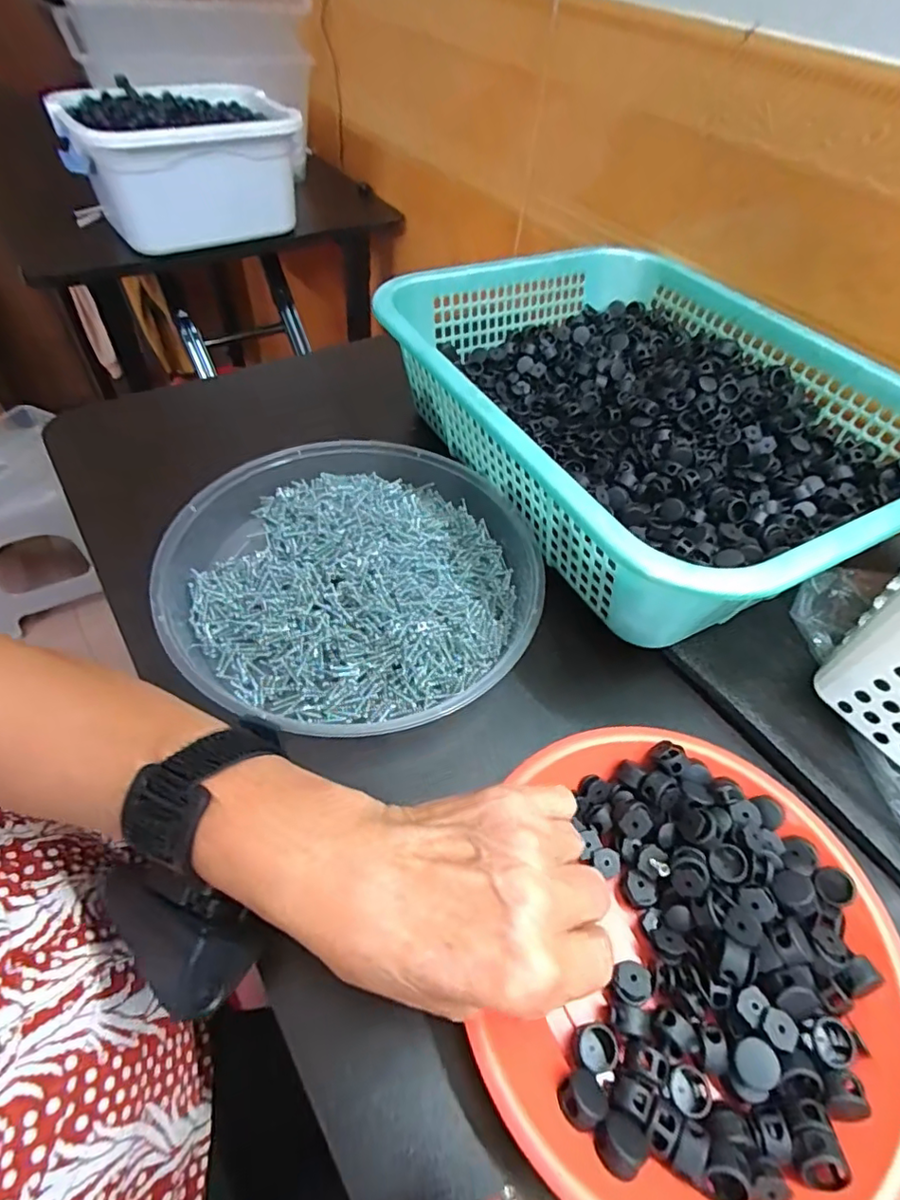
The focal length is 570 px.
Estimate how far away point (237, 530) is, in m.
0.357
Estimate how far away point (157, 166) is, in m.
0.669
